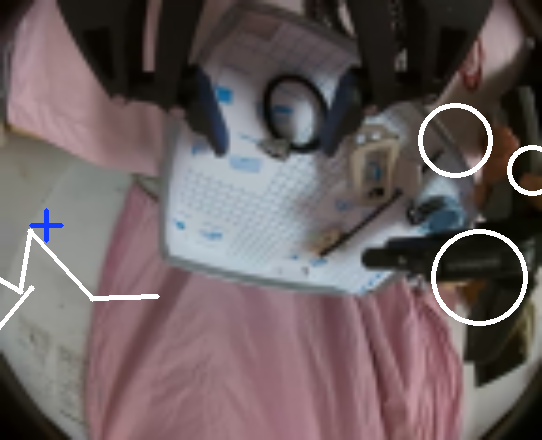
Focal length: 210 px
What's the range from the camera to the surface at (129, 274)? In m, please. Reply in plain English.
Approximately 0.487 metres.
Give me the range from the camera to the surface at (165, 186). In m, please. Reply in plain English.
Around 0.143 metres.
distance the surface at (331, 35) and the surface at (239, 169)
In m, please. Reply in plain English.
About 0.119 metres apart.
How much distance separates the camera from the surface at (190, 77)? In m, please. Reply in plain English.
0.062 metres from the camera.
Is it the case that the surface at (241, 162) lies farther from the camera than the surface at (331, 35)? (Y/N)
Y.
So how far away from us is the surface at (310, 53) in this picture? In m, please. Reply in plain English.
0.101 metres.
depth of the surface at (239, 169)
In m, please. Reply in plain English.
I'd say 0.163 metres.
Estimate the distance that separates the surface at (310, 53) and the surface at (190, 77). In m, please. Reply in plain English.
0.080 metres or so.
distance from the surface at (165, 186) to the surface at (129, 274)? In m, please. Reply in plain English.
I'd say 0.541 metres.
